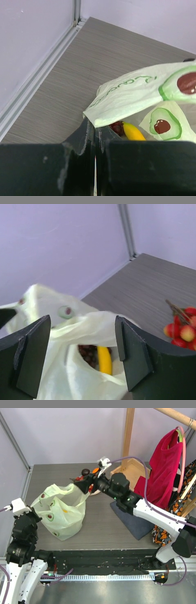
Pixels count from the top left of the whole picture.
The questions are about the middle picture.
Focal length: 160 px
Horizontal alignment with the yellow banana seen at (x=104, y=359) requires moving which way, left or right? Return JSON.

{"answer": "right"}

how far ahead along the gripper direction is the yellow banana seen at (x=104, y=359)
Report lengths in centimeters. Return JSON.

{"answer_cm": 8.4}

